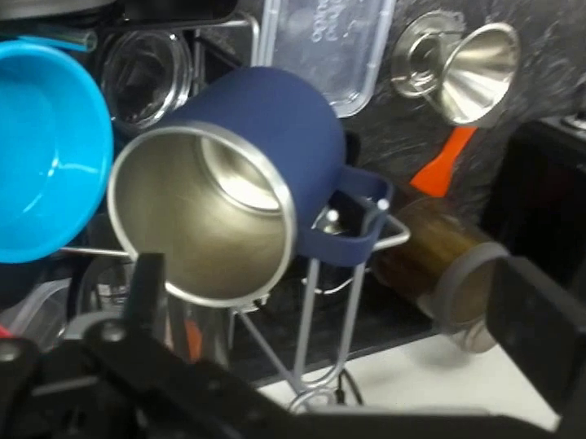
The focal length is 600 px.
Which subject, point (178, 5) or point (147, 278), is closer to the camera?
point (147, 278)

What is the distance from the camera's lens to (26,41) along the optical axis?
0.295 meters

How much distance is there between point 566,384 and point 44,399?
0.108 meters

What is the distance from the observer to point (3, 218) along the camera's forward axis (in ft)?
1.137

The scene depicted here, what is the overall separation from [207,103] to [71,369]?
18.0cm

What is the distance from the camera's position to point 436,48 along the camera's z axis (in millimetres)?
713

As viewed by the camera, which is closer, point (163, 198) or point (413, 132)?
point (163, 198)

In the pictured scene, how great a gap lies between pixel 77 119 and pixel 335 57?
361 millimetres

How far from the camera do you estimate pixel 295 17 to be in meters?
0.591

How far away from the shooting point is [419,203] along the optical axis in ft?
2.239

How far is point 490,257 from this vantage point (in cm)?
62.5

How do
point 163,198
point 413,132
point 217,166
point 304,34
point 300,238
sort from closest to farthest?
point 300,238 → point 163,198 → point 217,166 → point 304,34 → point 413,132

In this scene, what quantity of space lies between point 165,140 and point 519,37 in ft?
2.127

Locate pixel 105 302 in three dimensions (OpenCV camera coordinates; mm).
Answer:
(-139, 62, 433)

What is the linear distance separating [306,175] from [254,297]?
0.061 meters

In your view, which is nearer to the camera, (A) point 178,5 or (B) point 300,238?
(B) point 300,238

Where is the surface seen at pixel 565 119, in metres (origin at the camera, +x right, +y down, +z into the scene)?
(0.389, -0.146, 0.916)

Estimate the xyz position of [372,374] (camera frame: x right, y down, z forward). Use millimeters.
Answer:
(99, 197, 786)

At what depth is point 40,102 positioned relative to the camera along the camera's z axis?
1.142 feet

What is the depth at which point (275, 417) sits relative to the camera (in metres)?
0.087

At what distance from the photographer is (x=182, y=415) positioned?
0.087 m

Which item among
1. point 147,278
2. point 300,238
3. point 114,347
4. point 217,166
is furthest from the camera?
point 217,166

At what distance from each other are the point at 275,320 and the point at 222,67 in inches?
17.09
